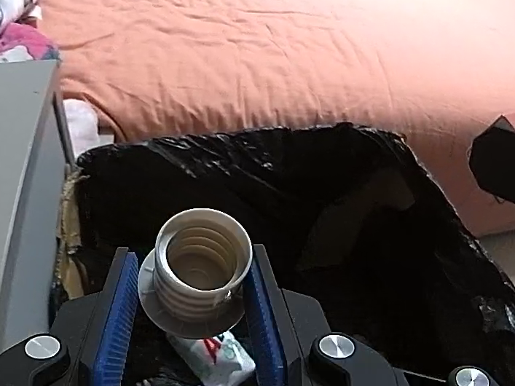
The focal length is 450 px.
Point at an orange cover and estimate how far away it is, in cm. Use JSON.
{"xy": [245, 32], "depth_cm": 91.0}
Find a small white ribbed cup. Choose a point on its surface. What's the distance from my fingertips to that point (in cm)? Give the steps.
Where the fingertips would meet: at (192, 278), depth ≈ 13.1 cm
Small white ribbed cup: at (204, 249), depth ≈ 11.9 cm
Ahead = object depth - fingertip depth = 11.9 - 13.1 = -1.2 cm
Right of the fingertips ≈ 0.3 cm
Down from the fingertips ≈ -1.1 cm
Distance = √(ahead² + right² + down²) = √((-1.2)² + 0.3² + (-1.1)²) = 1.7 cm
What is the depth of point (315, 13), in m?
0.984
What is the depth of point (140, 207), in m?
0.422
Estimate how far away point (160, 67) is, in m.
0.805
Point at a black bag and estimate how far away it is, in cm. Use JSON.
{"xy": [354, 226], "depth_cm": 49.0}
